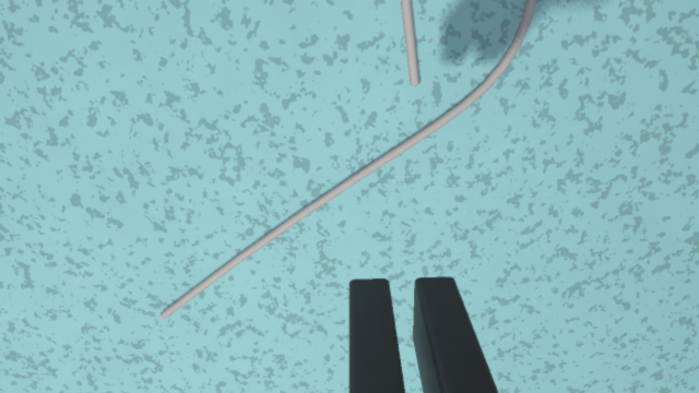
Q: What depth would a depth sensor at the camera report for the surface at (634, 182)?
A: Roughly 23.7 centimeters from the viewpoint.
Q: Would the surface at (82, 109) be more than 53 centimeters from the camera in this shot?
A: no
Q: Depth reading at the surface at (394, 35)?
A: 21.0 centimeters or so.
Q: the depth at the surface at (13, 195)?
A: I'd estimate 24.3 centimeters.
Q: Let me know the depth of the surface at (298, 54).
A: About 21.4 centimeters from the camera.
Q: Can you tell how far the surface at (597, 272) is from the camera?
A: Looks like 25.7 centimeters.
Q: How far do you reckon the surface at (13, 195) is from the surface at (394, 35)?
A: Roughly 21.6 centimeters in a straight line.
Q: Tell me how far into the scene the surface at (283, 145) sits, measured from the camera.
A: About 23.1 centimeters from the camera.
